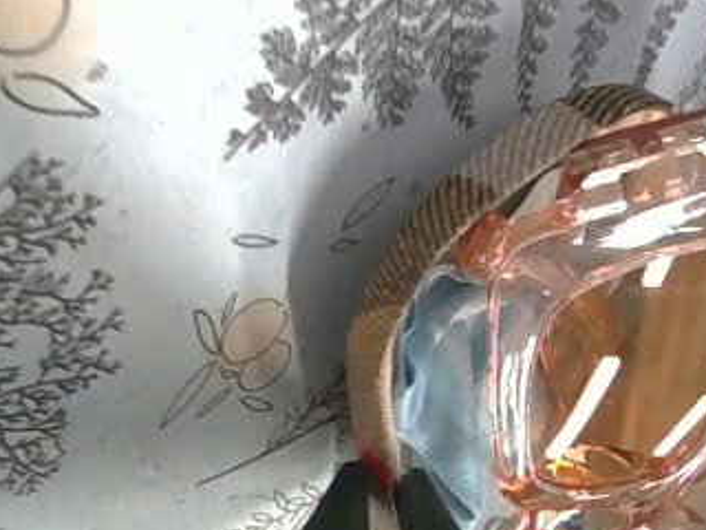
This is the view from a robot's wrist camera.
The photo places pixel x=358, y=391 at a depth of 12.4cm.
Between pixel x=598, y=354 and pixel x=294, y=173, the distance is 5.4cm.
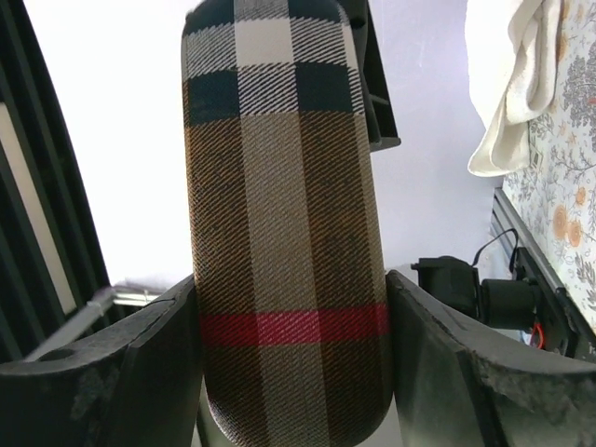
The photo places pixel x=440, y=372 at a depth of 8.6cm.
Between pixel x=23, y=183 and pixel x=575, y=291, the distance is 252.7cm.
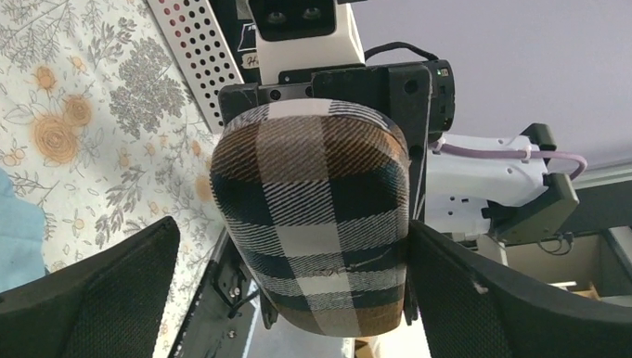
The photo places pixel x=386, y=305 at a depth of 16.8cm.
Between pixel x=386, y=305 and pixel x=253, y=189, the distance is 8.9cm.
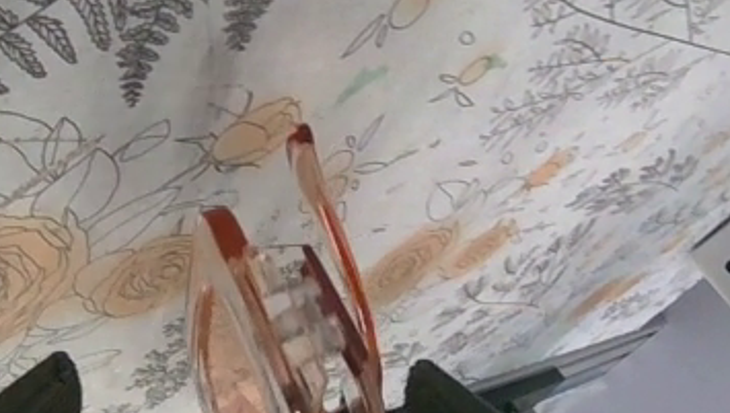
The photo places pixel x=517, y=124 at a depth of 23.5cm.
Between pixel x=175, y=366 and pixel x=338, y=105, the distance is 8.9cm.
